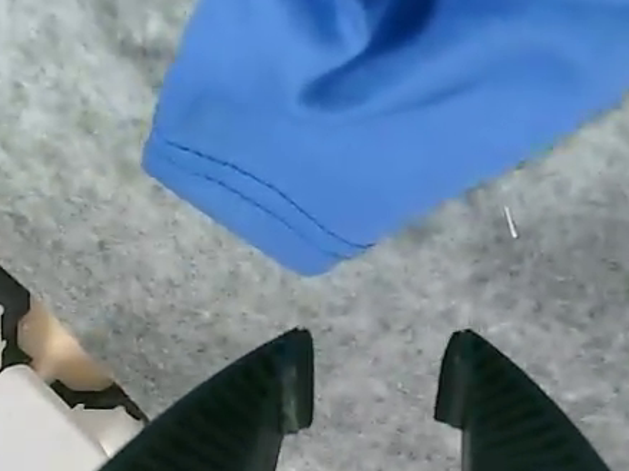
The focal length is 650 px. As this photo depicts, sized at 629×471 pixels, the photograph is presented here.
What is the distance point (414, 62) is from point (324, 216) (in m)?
0.044

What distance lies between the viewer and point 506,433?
0.099 m

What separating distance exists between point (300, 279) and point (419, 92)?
6.1cm

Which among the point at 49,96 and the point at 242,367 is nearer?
the point at 242,367

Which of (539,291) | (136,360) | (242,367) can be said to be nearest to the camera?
(242,367)

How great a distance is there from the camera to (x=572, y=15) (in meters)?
0.124

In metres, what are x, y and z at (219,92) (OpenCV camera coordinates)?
(-0.021, -0.032, 0.147)

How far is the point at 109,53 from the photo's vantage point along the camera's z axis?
0.151 meters

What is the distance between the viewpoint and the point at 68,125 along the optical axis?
163 millimetres

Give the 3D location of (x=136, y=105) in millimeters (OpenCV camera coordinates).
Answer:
(-42, -31, 156)

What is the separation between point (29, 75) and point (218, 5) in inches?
2.10

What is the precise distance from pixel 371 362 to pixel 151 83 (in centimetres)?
9.3

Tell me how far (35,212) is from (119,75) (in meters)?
0.051

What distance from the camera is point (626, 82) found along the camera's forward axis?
0.128m

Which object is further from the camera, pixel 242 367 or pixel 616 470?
pixel 616 470

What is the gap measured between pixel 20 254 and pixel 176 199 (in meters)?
0.055

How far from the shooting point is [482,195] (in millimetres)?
147

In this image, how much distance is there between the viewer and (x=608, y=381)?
6.53 inches

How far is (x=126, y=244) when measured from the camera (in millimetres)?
179

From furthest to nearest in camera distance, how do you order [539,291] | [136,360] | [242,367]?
[136,360]
[539,291]
[242,367]

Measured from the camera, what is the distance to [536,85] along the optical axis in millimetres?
132

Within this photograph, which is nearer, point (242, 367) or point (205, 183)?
point (242, 367)

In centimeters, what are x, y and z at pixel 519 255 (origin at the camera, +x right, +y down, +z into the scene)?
(4.9, 0.5, 15.3)
